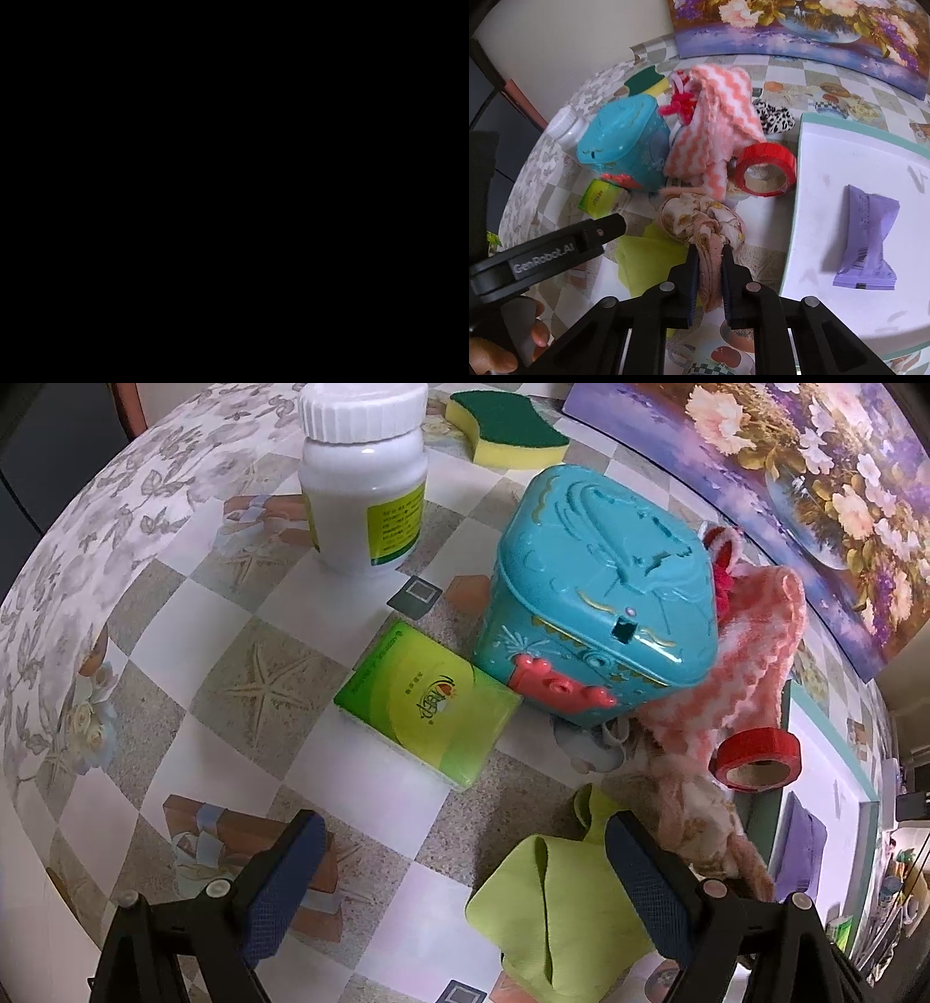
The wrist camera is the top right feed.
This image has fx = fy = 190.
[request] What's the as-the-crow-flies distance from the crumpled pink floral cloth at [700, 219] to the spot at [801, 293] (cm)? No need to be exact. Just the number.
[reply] 11
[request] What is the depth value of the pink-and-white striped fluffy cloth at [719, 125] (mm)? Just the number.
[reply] 158
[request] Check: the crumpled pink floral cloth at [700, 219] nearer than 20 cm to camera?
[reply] Yep.
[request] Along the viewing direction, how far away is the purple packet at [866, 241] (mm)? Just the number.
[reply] 100
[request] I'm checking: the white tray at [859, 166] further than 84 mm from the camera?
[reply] Yep.
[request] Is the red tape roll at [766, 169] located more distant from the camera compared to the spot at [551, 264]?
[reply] Yep.
